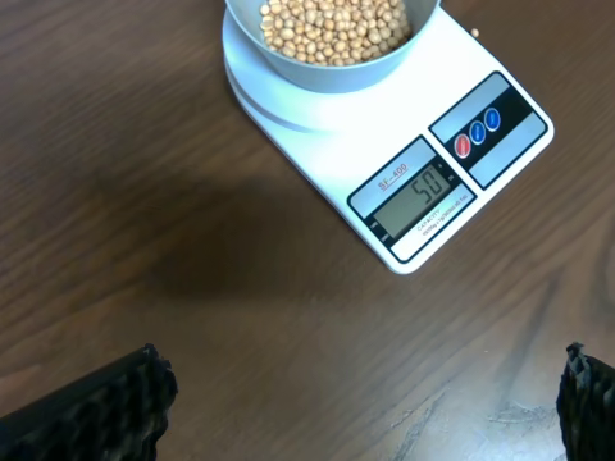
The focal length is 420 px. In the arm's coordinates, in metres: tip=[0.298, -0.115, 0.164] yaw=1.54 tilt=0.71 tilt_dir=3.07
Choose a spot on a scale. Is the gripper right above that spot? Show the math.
Scale: at (469, 167)
Going straight down, the gripper lands at: (357, 352)
Error right in the image: about 0.070 m
Error up in the image: about 0.118 m
Image right, in the arm's axes = (cos(yaw), sin(yaw)) = (cos(1.54), sin(1.54)) = (0.031, 1.000)
Image up, in the arm's axes = (-sin(yaw), cos(yaw)) = (-1.000, 0.031)
Move = error right * image right + error up * image up = 0.070 * (0.031, 1.000) + 0.118 * (-1.000, 0.031) = (-0.116, 0.074) m
Goal = tip + move = (0.298, -0.115) + (-0.116, 0.074) = (0.182, -0.041) m
Distance to move = sqrt((-0.116)^2 + 0.074^2) = 0.138 m
Lined up (within 0.02 m)? 0.138 >= 0.02, so no
